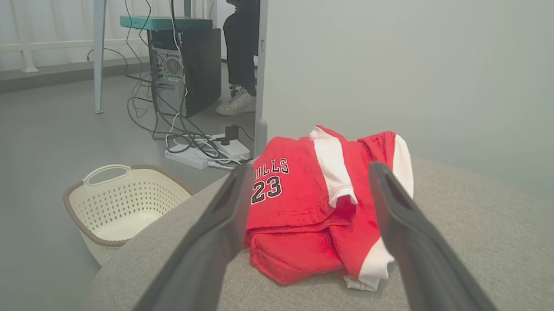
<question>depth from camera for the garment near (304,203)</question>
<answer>approximately 0.299 m</answer>
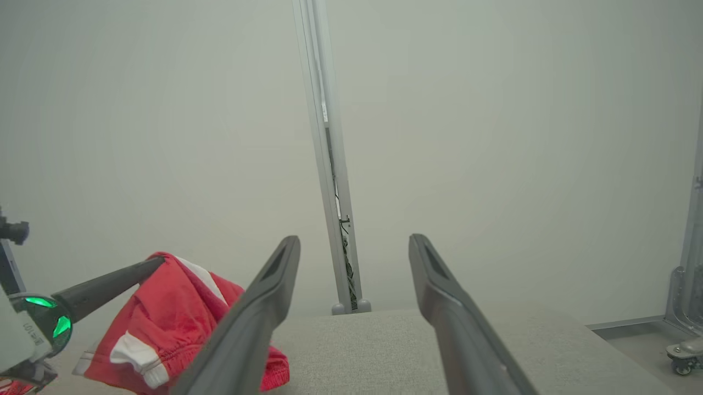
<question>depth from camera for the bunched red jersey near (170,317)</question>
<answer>approximately 0.210 m</answer>
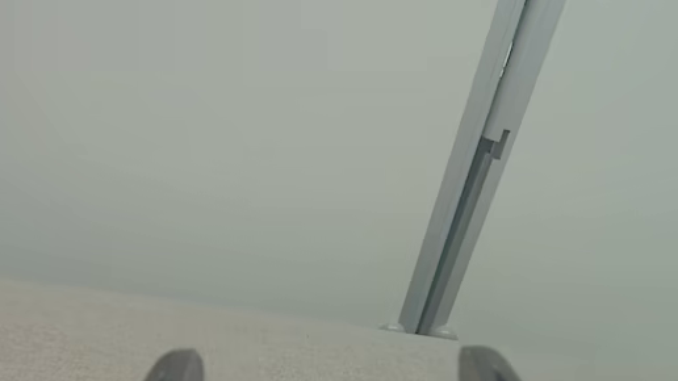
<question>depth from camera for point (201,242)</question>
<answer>approximately 0.702 m</answer>
